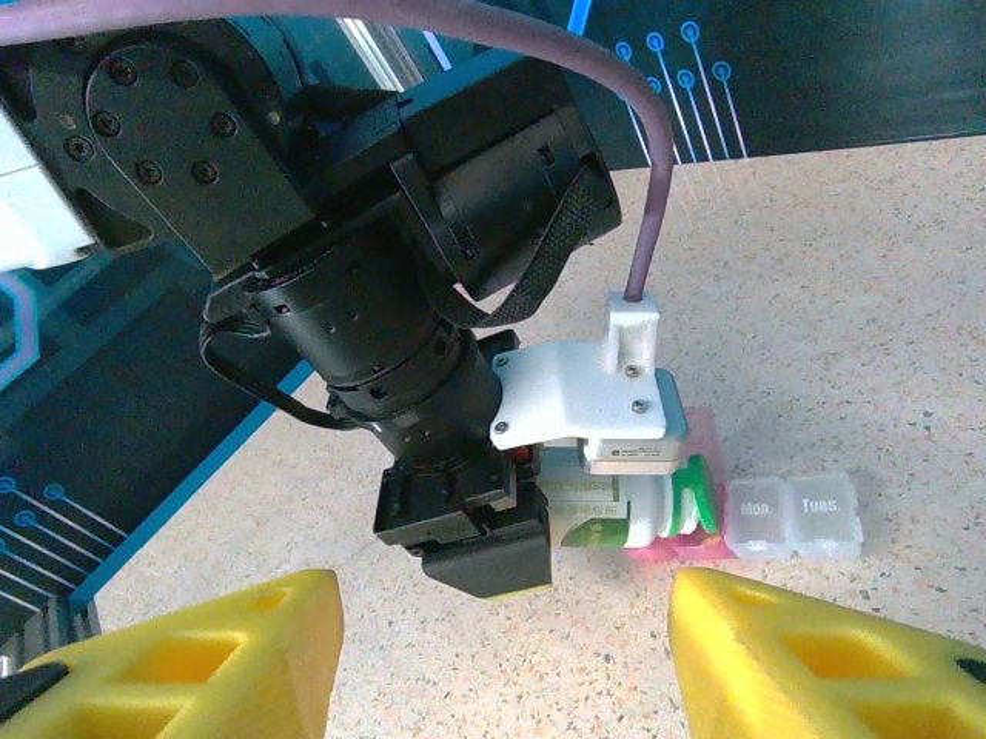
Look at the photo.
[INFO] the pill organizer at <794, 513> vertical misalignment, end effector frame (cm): down: 11.4
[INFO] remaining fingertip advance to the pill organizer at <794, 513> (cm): 16.1
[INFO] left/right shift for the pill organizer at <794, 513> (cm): right: 14.1
